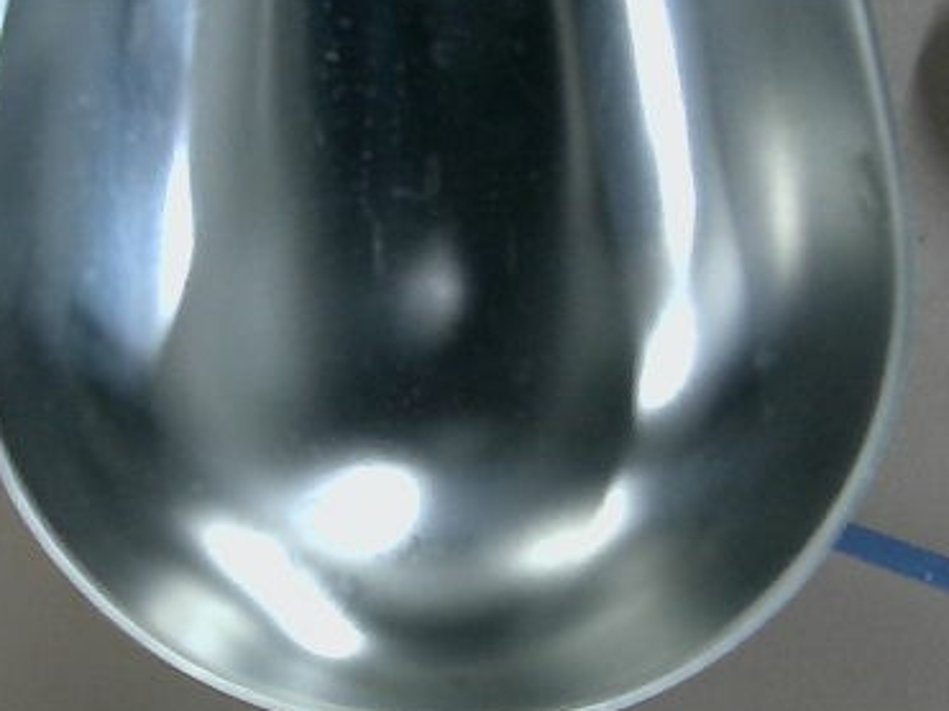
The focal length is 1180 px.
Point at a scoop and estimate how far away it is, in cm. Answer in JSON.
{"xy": [431, 236], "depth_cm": 15.5}
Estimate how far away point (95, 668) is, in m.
0.380
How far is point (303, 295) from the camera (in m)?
0.153
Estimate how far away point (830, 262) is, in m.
0.137
